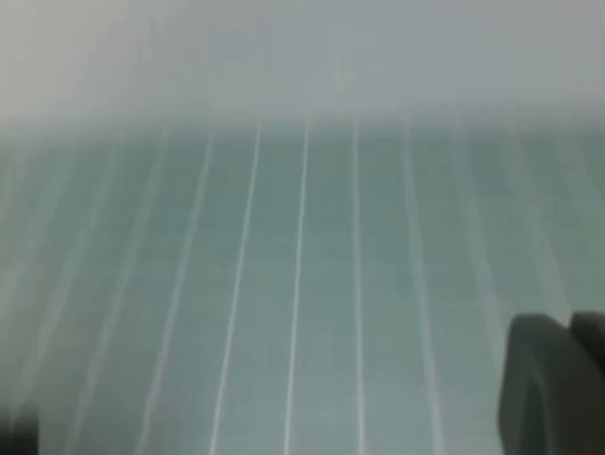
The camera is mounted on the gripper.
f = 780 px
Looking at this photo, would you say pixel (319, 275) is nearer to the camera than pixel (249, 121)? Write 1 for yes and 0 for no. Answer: 1
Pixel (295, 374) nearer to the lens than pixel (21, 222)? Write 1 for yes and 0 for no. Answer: 1
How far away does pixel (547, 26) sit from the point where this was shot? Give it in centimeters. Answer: about 69.0 centimetres
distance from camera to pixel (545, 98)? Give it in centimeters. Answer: about 74.4 centimetres
